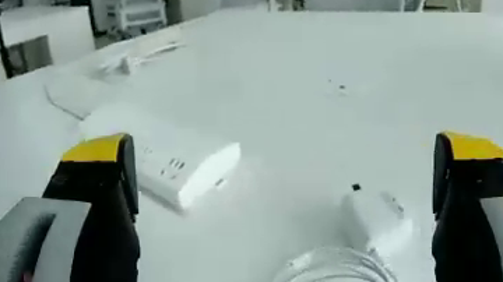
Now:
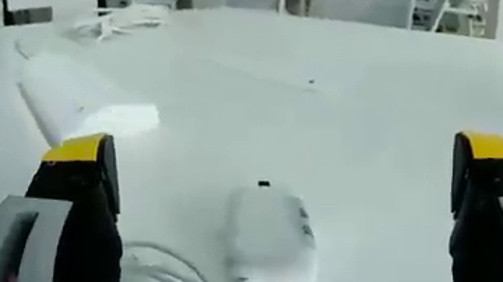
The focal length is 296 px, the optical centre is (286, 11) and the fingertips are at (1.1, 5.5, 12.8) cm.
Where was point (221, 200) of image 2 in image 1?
[329, 206]
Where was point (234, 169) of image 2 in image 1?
[318, 181]
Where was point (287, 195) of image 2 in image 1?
[379, 191]
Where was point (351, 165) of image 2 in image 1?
[399, 156]
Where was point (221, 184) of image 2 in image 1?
[316, 195]
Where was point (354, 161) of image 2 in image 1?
[401, 152]
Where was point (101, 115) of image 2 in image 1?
[202, 168]
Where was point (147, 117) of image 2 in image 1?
[232, 156]
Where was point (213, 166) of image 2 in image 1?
[302, 182]
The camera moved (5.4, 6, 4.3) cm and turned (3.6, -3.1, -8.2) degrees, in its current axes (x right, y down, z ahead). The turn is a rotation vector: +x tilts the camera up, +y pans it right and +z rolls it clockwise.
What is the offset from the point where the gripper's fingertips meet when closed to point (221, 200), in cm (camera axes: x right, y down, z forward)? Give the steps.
Match in image 1: (329, 206)
Lens distortion: too large to triangulate
Depth by eye ~ 14.7 cm
Right of the camera ~ -3.9 cm
Down from the camera ~ 11.3 cm
From the fingertips = (right, down, depth) - fingertips = (-3.9, 11.3, 14.7) - (1.1, 5.5, 12.8) = (-5.0, 5.8, 1.9) cm
Between the fingers? no
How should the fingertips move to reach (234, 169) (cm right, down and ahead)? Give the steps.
Match in image 1: (318, 181)
Lens distortion: too large to triangulate
Depth by eye ~ 18.1 cm
Right of the camera ~ -3.6 cm
Down from the camera ~ 11.0 cm
From the fingertips = (right, down, depth) - fingertips = (-3.6, 11.0, 18.1) - (1.1, 5.5, 12.8) = (-4.7, 5.5, 5.3) cm
Between the fingers? no
